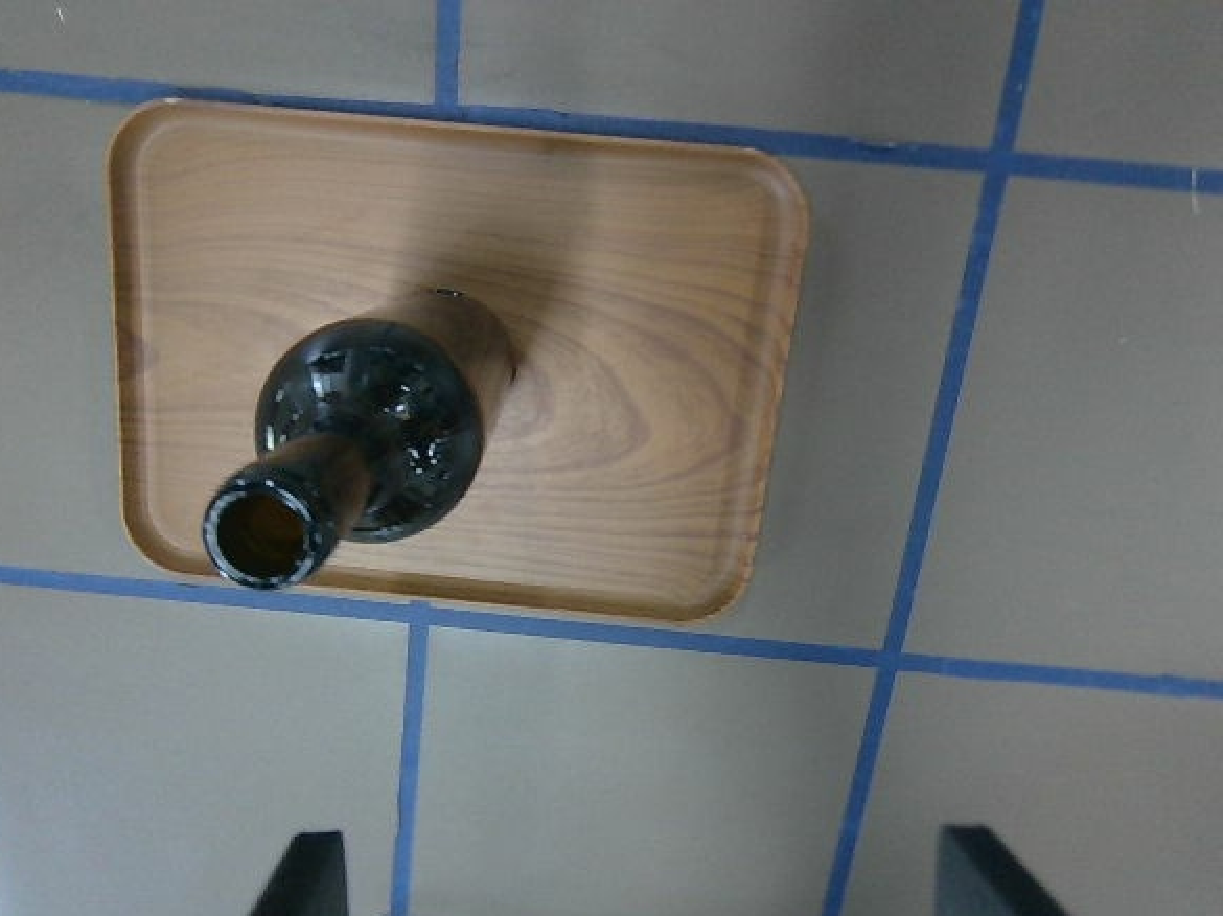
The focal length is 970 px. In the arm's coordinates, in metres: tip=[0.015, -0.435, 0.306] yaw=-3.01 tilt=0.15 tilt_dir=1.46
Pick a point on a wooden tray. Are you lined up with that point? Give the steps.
Wooden tray: pixel (634, 262)
Spot straight below the gripper: (611, 458)
Offset right in the picture ~ 0.012 m
Offset up in the picture ~ 0.091 m
Picture right, in the arm's axes = (cos(yaw), sin(yaw)) = (cos(-3.01), sin(-3.01)) = (-0.991, -0.131)
Picture up, in the arm's axes = (-sin(yaw), cos(yaw)) = (0.131, -0.991)
Move = offset right * picture right + offset up * picture up = 0.012 * (-0.991, -0.131) + 0.091 * (0.131, -0.991) = (0.000, -0.092) m
Target = tip + move = (0.015, -0.435) + (0.000, -0.092) = (0.015, -0.527) m
Length of the move = sqrt(0.000**2 + (-0.092)**2) = 0.092 m
Lined up (within 0.02 m)? 0.092 >= 0.02, so no
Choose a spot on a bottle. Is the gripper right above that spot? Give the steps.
Bottle: pixel (379, 408)
Spot straight below the gripper: (611, 458)
Offset right in the picture ~ -0.070 m
Offset up in the picture ~ 0.054 m
Picture right, in the arm's axes = (cos(yaw), sin(yaw)) = (cos(-3.01), sin(-3.01)) = (-0.991, -0.131)
Picture up, in the arm's axes = (-sin(yaw), cos(yaw)) = (0.131, -0.991)
Move = offset right * picture right + offset up * picture up = -0.070 * (-0.991, -0.131) + 0.054 * (0.131, -0.991) = (0.076, -0.044) m
Target = tip + move = (0.015, -0.435) + (0.076, -0.044) = (0.091, -0.479) m
Length of the move = sqrt(0.076**2 + (-0.044)**2) = 0.088 m
Lined up (within 0.02 m)? 0.088 >= 0.02, so no
